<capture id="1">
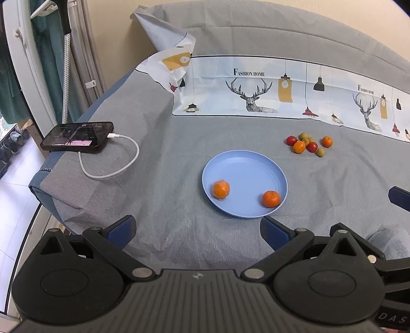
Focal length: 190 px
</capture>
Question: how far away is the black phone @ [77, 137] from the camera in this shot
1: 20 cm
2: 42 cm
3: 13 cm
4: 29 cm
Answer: 4: 29 cm

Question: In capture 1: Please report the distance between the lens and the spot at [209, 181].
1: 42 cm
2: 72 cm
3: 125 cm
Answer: 1: 42 cm

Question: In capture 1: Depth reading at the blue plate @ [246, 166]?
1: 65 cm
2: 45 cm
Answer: 2: 45 cm

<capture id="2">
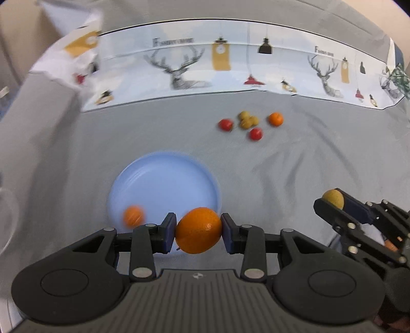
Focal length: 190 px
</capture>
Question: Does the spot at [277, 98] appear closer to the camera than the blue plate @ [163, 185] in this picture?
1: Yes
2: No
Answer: 2: No

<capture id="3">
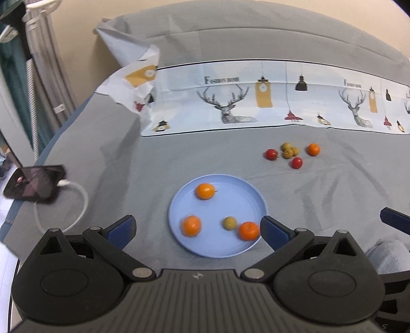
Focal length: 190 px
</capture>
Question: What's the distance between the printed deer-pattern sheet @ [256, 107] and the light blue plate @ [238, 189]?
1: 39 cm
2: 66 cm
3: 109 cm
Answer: 1: 39 cm

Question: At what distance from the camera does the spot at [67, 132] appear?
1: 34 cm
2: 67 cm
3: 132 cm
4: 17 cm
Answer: 1: 34 cm

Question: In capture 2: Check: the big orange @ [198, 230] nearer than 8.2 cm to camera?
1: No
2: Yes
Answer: 1: No

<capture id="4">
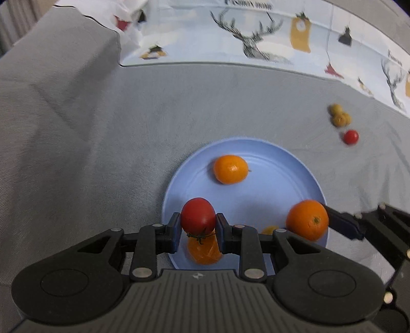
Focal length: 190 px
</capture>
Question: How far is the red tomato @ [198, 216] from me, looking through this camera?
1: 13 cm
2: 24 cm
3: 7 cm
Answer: 1: 13 cm

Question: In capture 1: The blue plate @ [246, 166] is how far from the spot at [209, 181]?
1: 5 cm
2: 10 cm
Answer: 2: 10 cm

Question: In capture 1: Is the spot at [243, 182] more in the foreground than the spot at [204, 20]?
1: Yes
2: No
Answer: 1: Yes

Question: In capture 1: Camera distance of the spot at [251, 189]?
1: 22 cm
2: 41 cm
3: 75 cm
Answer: 2: 41 cm

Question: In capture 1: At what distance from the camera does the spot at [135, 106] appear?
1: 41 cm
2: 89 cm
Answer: 1: 41 cm

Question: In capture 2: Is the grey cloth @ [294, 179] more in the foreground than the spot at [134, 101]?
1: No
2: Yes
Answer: 2: Yes

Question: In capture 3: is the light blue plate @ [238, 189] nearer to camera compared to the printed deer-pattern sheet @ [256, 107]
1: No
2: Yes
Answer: 2: Yes

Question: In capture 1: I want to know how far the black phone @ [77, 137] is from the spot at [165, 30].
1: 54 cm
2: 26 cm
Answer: 1: 54 cm

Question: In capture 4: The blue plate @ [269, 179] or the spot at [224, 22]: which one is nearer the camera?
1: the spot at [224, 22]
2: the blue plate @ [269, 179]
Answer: 2: the blue plate @ [269, 179]

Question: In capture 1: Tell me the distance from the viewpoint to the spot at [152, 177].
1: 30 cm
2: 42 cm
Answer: 2: 42 cm

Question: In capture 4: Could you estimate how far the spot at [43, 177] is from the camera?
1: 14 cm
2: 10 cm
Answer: 1: 14 cm

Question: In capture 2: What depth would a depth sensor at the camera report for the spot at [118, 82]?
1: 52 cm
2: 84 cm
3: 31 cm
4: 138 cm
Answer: 1: 52 cm

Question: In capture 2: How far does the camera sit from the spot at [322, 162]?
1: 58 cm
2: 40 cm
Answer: 2: 40 cm

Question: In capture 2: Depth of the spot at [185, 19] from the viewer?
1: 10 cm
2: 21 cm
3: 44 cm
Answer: 3: 44 cm

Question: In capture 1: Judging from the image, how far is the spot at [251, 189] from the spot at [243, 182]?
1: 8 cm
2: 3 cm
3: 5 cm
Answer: 2: 3 cm

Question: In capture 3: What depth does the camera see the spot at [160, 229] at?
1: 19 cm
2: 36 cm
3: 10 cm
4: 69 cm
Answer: 2: 36 cm

